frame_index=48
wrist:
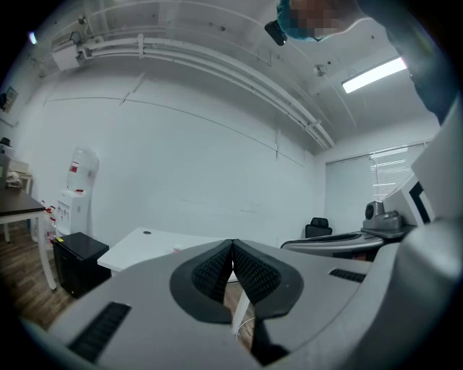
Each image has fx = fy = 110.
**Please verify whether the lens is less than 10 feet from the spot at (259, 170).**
Yes.

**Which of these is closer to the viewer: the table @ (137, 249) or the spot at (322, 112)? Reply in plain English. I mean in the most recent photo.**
Depth-wise, of the table @ (137, 249) and the spot at (322, 112), the nearer is the table @ (137, 249).

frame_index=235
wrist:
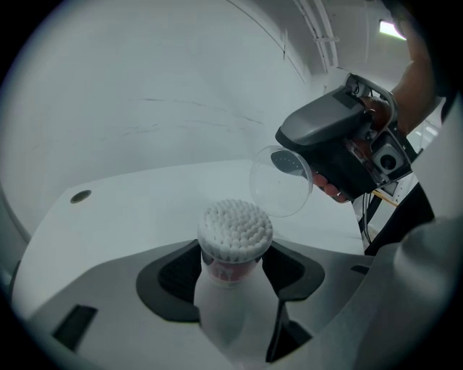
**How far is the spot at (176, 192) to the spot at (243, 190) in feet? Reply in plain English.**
The vector from the spot at (176, 192) to the spot at (243, 190) has a length of 0.6 feet.

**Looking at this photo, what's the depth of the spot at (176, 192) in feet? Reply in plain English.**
In this image, the depth of the spot at (176, 192) is roughly 0.8 feet.

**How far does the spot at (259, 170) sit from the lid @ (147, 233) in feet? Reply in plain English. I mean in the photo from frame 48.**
Measured point to point, the lid @ (147, 233) and the spot at (259, 170) are 5.1 feet apart.

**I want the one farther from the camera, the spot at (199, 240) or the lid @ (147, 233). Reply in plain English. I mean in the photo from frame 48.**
Seen from the camera, of the spot at (199, 240) and the lid @ (147, 233) the further one is the spot at (199, 240).

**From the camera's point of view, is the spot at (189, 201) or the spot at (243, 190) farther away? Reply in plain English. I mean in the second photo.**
In terms of distance to the camera, between the spot at (243, 190) and the spot at (189, 201) the larger belongs to the spot at (243, 190).

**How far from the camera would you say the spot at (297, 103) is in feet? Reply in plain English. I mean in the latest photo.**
From the lens, the spot at (297, 103) is about 4.3 feet away.

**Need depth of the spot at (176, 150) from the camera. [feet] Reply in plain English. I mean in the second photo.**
The distance from the camera to the spot at (176, 150) is 1.9 feet.

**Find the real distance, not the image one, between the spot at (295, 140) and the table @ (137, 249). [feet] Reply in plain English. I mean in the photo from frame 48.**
The straight-line distance between the spot at (295, 140) and the table @ (137, 249) is 9.6 feet.

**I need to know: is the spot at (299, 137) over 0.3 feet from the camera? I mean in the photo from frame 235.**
No.

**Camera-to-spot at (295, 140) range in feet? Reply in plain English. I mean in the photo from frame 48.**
The spot at (295, 140) appears at a camera distance of 7.0 feet.

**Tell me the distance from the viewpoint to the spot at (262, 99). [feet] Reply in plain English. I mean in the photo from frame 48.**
The spot at (262, 99) sits 6.1 feet from the camera.

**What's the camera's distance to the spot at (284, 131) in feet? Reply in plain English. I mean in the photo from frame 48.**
The distance from the camera to the spot at (284, 131) is 6.6 feet.

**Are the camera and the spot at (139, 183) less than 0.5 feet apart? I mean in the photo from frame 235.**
No.

